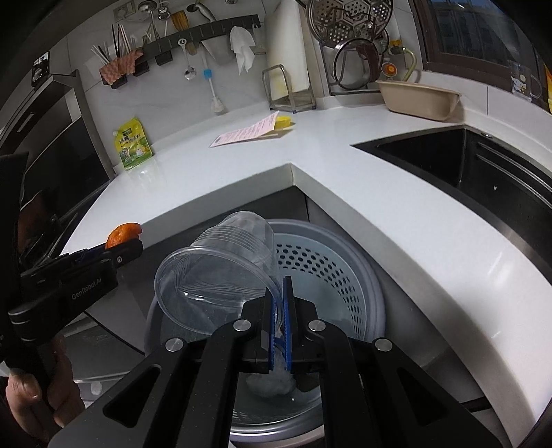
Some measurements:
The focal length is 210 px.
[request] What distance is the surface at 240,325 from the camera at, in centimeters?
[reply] Maybe 7.8 centimeters.
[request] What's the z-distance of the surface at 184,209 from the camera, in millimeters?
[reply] I'd say 257 millimeters.
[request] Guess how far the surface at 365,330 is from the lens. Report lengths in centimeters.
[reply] Looks like 16.1 centimeters.
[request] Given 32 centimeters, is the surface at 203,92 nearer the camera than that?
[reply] No
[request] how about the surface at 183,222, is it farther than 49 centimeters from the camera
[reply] No
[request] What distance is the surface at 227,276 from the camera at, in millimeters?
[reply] 139 millimeters.
